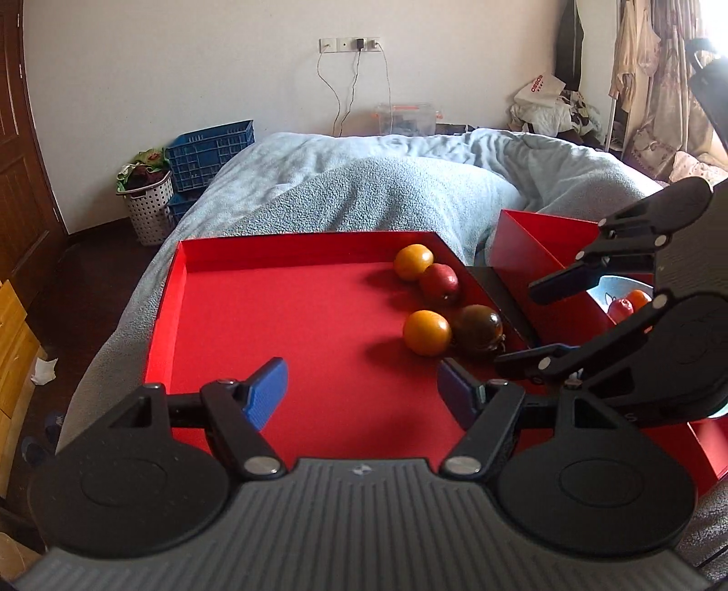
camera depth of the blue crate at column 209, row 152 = 1485 millimetres
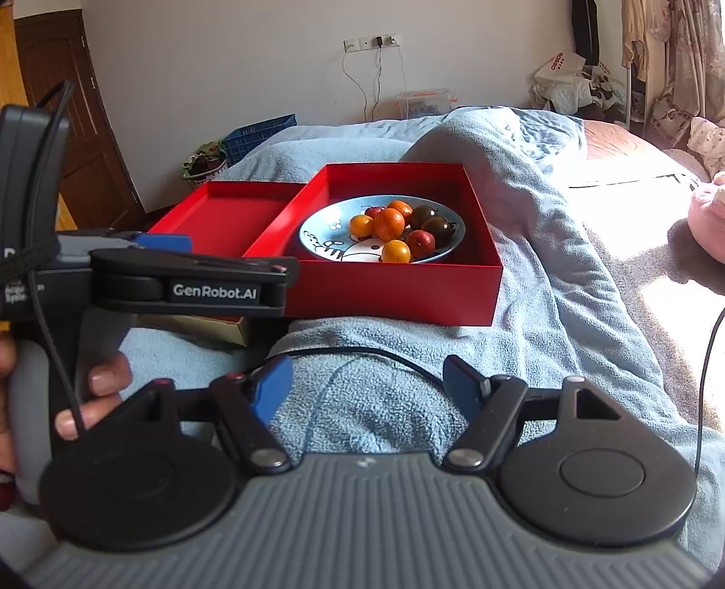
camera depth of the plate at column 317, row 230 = 437 millimetres
